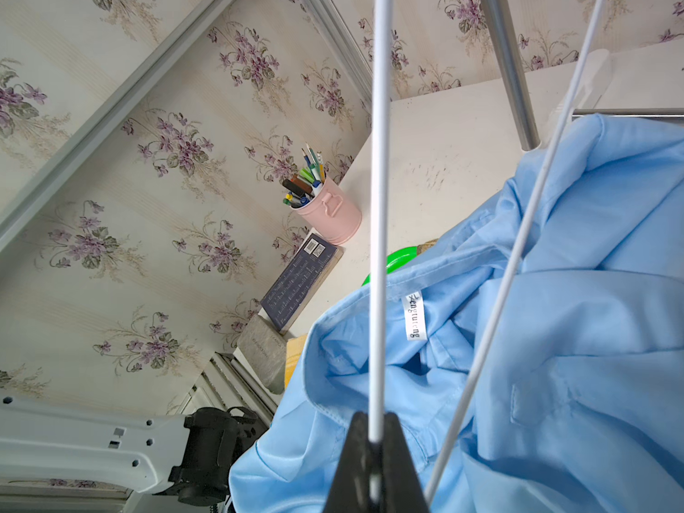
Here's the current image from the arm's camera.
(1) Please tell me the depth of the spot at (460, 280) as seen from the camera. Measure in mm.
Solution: 220 mm
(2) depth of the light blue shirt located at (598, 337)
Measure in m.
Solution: 0.143 m
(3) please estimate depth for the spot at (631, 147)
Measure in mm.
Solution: 173 mm
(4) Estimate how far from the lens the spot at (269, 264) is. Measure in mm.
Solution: 768 mm
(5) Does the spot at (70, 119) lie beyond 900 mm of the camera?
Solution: no
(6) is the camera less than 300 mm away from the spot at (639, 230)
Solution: yes
